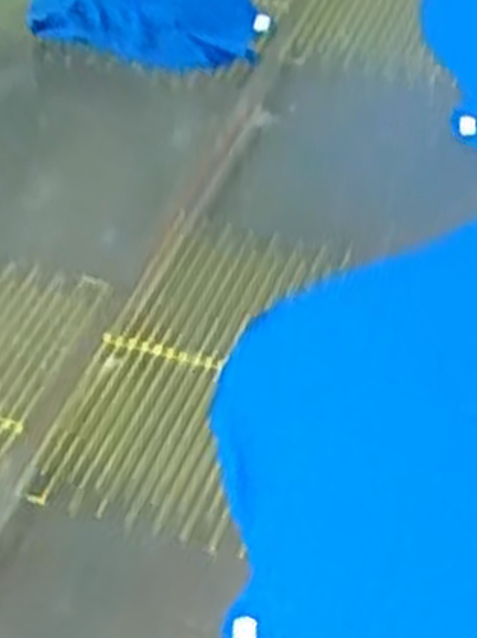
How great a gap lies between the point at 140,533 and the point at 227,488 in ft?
0.20

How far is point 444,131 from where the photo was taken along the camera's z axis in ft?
3.31

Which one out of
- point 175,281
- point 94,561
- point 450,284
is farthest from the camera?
point 175,281

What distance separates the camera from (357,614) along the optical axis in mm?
744

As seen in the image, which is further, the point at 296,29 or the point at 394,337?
the point at 296,29

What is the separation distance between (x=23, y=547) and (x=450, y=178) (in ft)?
1.50

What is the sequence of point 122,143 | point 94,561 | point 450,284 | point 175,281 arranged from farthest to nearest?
point 122,143
point 175,281
point 450,284
point 94,561

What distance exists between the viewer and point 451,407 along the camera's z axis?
0.83 meters

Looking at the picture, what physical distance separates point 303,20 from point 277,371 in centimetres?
43.0

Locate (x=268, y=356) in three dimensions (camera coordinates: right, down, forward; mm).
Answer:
(21, 26, 850)

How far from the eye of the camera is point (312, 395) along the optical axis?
0.83 meters

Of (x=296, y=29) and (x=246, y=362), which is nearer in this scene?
(x=246, y=362)

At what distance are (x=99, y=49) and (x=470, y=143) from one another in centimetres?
34.9

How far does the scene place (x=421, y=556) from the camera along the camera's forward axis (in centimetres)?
78.3

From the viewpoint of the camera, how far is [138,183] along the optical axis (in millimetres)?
1042

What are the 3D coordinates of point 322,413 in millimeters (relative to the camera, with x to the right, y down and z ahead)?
(58, 65, 827)

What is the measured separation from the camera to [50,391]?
866mm

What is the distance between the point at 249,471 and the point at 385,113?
0.38 meters

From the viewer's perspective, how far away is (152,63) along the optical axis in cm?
110.7

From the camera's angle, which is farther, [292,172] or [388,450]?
[292,172]

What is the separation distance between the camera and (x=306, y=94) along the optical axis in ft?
3.51

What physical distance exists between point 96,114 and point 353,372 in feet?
1.25

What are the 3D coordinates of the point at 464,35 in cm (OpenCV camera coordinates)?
(24.6, -30.8, 132.1)
